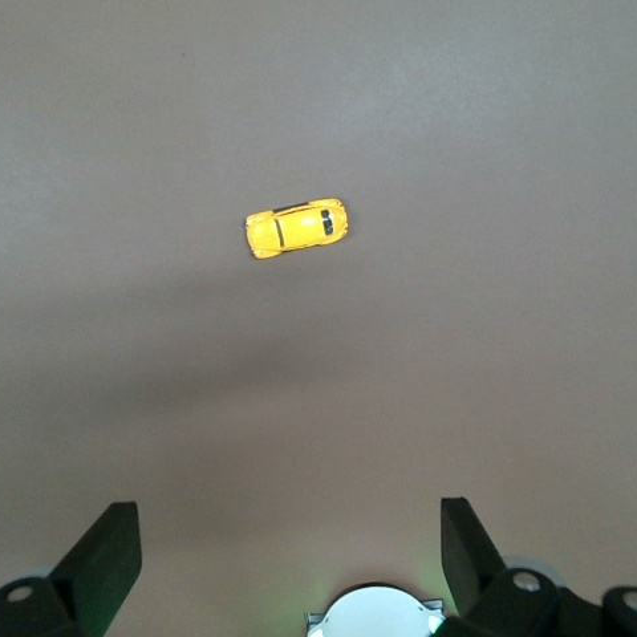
Aim at the yellow beetle car at (296, 227) image vertical direction = up
